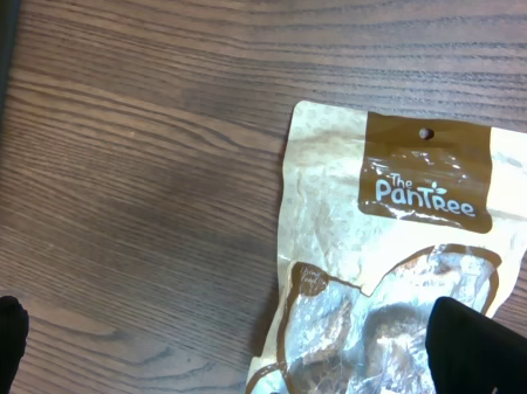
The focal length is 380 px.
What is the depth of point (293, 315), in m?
0.233
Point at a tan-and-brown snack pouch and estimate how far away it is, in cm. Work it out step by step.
Position in the image: (423, 200)
Opposite edges: (279, 245), (514, 283)
Span in pixels = √((514 − 279)² + (283 − 245)²) = 238 px
Physical span ≈ 13.6 cm
Distance from the camera = focal length × physical span ÷ span in pixels = 380 × 13.6 ÷ 238 = 21.7 cm
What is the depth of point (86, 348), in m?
0.279
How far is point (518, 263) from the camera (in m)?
0.217
